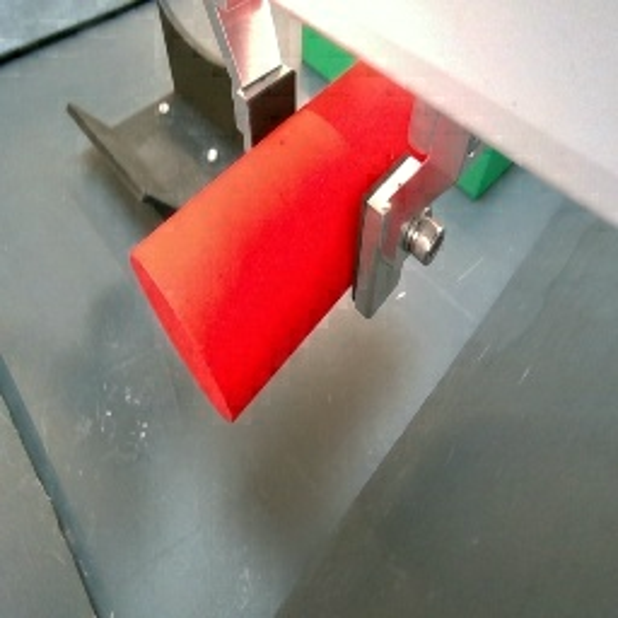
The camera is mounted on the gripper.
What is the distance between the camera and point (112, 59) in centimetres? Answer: ~41.5 centimetres
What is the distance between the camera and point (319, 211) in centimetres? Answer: ~12.2 centimetres
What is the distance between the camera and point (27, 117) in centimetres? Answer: ~36.6 centimetres
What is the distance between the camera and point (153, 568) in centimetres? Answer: ~19.0 centimetres
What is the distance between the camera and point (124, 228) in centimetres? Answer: ~29.9 centimetres
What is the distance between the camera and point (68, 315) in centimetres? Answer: ~26.0 centimetres
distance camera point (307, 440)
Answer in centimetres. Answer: ~22.1 centimetres
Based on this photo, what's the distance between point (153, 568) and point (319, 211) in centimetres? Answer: ~16.3 centimetres
